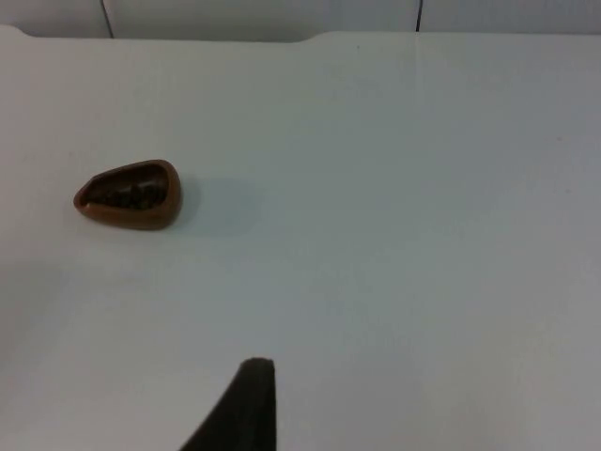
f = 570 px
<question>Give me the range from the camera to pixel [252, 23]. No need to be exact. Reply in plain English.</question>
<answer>The distance between the lens and pixel [252, 23] is 727 millimeters.</answer>
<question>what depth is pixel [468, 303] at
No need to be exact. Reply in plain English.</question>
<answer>The distance between the camera and pixel [468, 303] comes out to 454 millimeters.</answer>
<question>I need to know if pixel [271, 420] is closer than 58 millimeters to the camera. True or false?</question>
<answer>False</answer>
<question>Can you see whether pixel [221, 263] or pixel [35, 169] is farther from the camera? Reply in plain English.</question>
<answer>Between pixel [221, 263] and pixel [35, 169], the object deeper in the scene is pixel [35, 169].</answer>
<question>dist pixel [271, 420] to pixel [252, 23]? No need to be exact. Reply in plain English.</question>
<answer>The distance separating pixel [271, 420] and pixel [252, 23] is roughly 696 millimeters.</answer>
